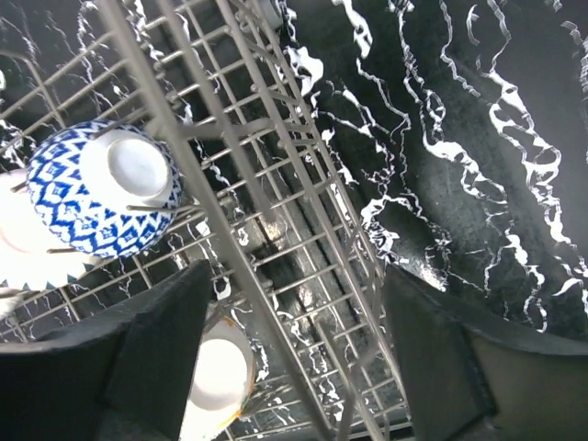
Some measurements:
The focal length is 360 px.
Q: Is the spot at pixel x=493, y=198 out past 20 centimetres from the camera? Reply YES or NO.
A: YES
Q: Check whether the distance from the camera to the spot at pixel x=327, y=258 is below 30 centimetres. Reply YES or NO.
A: NO
Q: in the picture how much farther away the spot at pixel x=50, y=26 is than the spot at pixel x=549, y=130
[centimeters]
A: Around 7.6 centimetres
Q: How far is the spot at pixel x=146, y=353 from where the picture was taken in centimeters?
A: Around 8.8 centimetres
